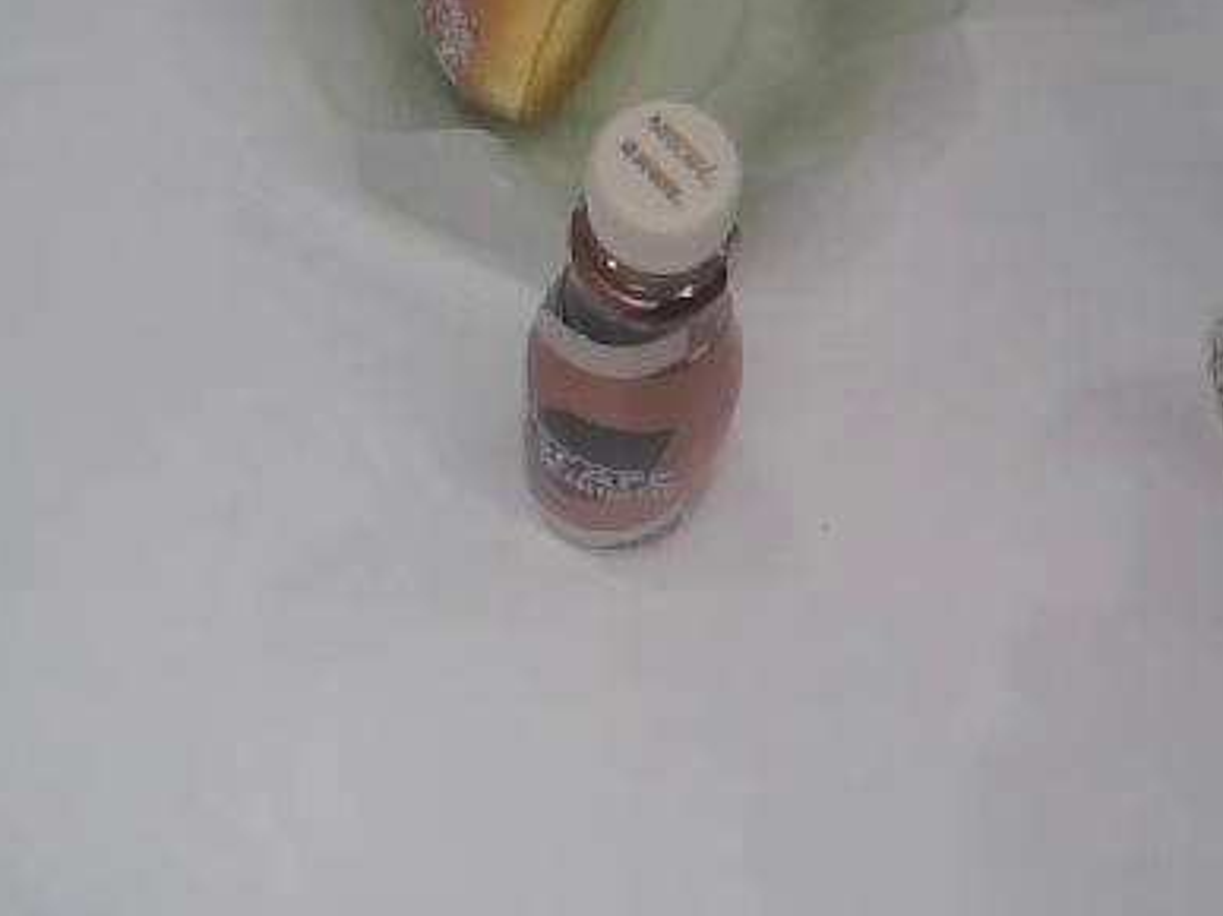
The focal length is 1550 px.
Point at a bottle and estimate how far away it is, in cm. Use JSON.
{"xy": [636, 323], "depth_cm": 35.0}
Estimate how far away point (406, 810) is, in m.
0.450
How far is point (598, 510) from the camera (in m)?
0.434
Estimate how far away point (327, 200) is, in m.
0.492
